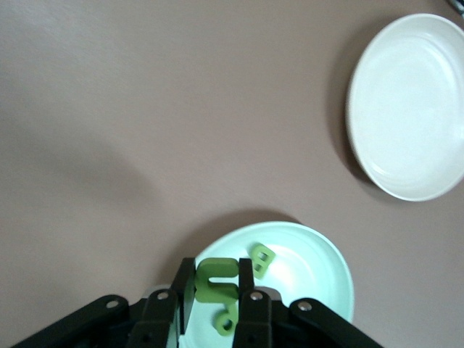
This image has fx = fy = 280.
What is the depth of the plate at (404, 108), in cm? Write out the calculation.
Real size ≈ 19.1 cm
Opposite edges: (405, 17), (405, 199)
Apparent size = 199 - 17 = 182 px
Distance = focal length × real size / apparent size = 280 × 19.1 / 182 = 29.4 cm
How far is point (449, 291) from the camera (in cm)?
37.5
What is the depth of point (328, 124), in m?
0.291
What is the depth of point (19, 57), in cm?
20.6
